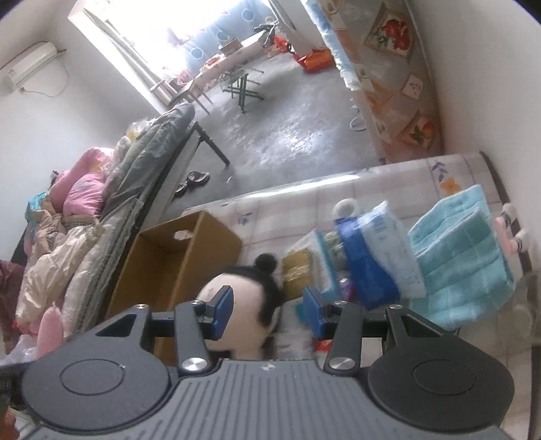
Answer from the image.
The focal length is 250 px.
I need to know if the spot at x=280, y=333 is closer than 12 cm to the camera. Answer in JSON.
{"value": false}
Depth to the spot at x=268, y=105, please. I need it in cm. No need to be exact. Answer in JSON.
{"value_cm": 184}
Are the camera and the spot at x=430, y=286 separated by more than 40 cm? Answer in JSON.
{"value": false}
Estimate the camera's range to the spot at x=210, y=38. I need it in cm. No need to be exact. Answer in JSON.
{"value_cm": 284}
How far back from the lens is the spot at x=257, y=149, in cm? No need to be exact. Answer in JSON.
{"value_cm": 153}
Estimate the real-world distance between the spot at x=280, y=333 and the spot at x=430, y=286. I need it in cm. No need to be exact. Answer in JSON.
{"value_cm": 20}
